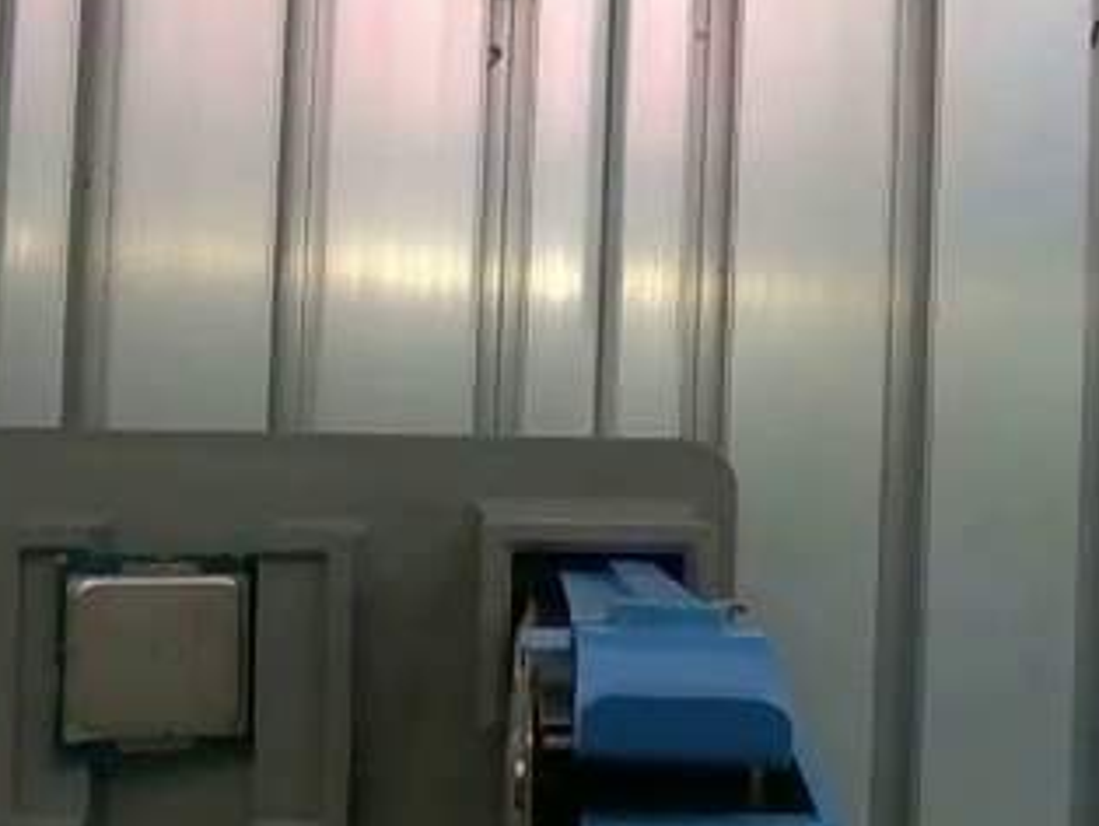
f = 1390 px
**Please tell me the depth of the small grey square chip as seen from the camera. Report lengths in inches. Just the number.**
9.8

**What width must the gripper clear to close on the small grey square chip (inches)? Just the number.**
1.2

